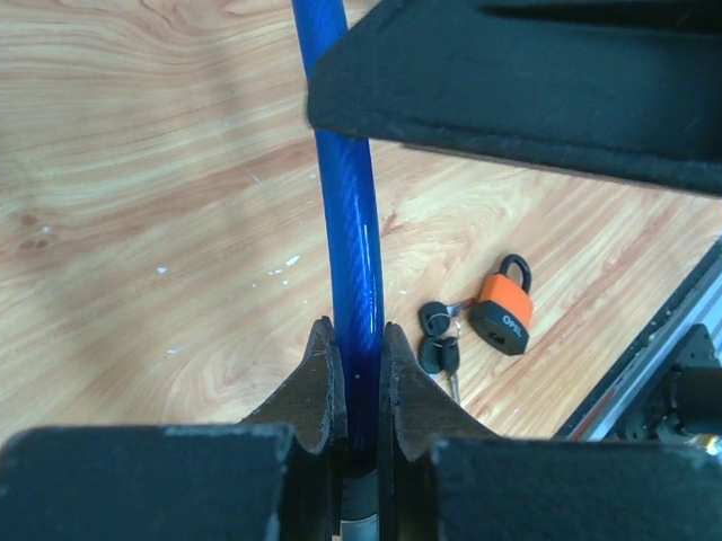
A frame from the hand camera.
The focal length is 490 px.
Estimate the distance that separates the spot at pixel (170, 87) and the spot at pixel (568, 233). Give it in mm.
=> Roughly 331 millimeters.
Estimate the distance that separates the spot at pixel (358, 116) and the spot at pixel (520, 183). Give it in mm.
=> Roughly 338 millimeters.
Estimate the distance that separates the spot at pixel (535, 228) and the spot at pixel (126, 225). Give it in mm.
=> Roughly 304 millimeters.
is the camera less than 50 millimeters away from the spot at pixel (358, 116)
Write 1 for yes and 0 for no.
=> 0
